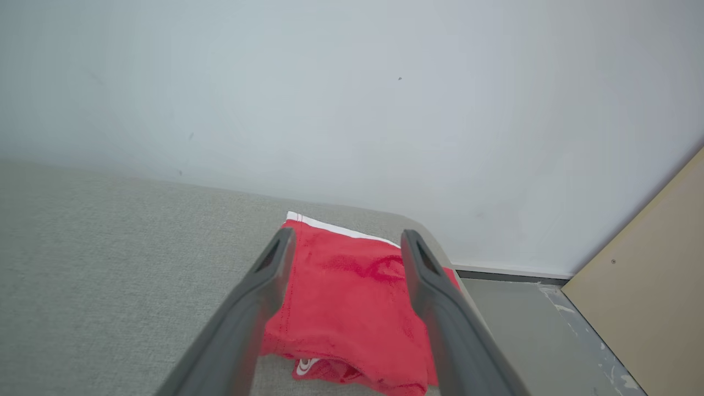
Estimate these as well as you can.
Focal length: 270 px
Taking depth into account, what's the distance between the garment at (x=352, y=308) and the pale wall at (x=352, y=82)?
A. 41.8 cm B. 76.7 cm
A. 41.8 cm
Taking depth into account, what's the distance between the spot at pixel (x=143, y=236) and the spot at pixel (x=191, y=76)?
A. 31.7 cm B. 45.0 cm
A. 31.7 cm
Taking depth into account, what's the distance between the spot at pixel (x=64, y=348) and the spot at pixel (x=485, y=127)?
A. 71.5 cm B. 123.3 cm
A. 71.5 cm
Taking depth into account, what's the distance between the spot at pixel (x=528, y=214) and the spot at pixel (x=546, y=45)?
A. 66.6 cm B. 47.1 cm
B. 47.1 cm
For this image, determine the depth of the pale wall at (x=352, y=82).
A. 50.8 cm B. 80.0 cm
A. 50.8 cm
